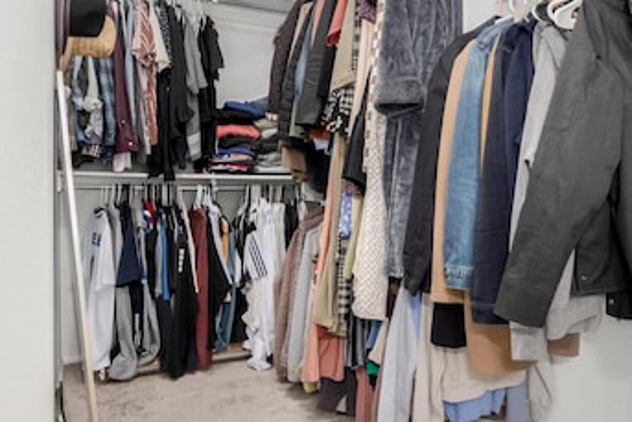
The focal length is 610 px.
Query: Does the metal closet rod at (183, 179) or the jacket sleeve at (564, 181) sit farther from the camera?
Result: The metal closet rod
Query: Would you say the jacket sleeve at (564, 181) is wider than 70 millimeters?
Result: Yes
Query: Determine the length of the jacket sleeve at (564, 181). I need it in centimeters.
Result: 61.6 centimeters
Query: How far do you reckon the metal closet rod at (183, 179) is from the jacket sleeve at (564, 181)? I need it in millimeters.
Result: 2009 millimeters
